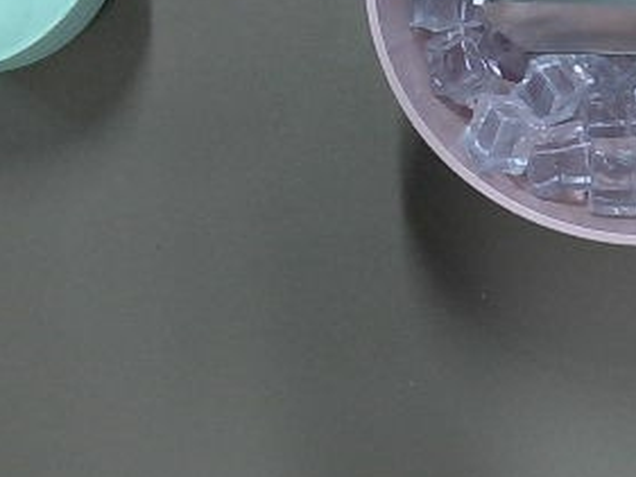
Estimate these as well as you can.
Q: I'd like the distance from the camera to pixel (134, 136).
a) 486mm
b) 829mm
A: a) 486mm
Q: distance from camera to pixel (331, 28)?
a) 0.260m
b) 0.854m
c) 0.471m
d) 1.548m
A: c) 0.471m
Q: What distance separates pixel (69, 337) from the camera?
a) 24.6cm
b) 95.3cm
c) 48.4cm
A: c) 48.4cm
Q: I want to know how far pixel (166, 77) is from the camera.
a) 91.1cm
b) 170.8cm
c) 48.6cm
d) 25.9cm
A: c) 48.6cm
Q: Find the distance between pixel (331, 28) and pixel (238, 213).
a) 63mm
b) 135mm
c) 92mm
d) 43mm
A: c) 92mm
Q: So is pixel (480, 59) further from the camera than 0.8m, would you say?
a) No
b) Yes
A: a) No
